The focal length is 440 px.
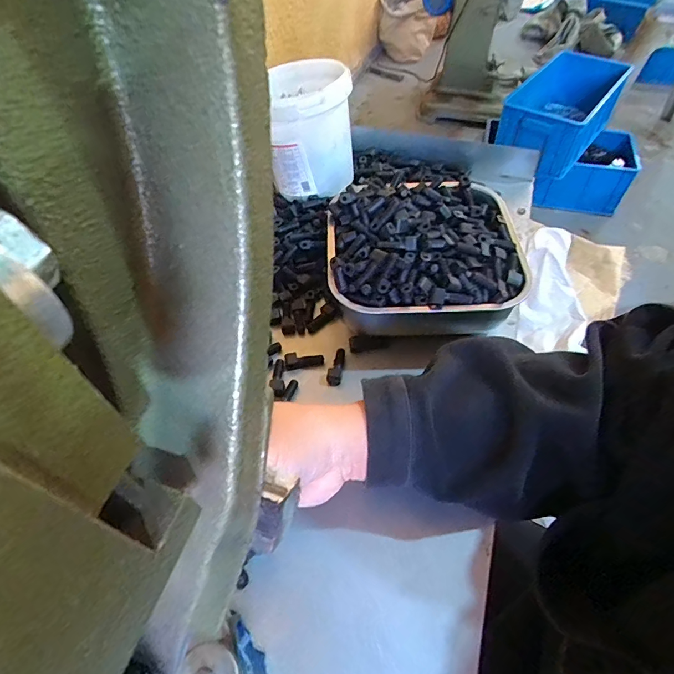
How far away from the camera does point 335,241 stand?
41.4 centimetres

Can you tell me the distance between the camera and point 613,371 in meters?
0.287

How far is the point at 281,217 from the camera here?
20.18 inches

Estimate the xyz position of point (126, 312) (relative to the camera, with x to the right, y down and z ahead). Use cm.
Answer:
(-5.2, -0.6, 10.8)

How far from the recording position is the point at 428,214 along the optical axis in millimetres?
417

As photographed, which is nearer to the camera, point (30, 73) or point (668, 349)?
point (30, 73)

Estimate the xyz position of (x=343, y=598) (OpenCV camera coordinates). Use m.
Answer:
(0.004, 0.175, 0.293)

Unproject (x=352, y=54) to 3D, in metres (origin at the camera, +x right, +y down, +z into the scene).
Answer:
(0.089, -1.587, 2.455)

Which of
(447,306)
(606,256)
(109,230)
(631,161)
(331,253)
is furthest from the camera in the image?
(631,161)

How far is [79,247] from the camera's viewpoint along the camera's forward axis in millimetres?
90

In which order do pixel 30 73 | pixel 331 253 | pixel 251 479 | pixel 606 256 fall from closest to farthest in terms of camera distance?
pixel 30 73
pixel 251 479
pixel 331 253
pixel 606 256

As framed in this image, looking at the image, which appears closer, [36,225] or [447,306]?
[36,225]

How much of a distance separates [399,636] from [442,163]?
0.527 metres

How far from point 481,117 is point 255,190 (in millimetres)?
2404

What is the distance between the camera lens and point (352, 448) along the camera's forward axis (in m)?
0.277

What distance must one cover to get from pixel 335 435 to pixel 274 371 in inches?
5.57

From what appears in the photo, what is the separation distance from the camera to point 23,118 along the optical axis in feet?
0.242

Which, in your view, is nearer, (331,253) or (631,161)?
(331,253)

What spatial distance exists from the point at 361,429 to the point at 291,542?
107 millimetres

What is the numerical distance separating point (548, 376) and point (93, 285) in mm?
288

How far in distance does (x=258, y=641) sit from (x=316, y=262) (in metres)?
0.330

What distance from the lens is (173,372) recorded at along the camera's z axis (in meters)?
0.118

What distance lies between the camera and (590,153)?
5.916 feet
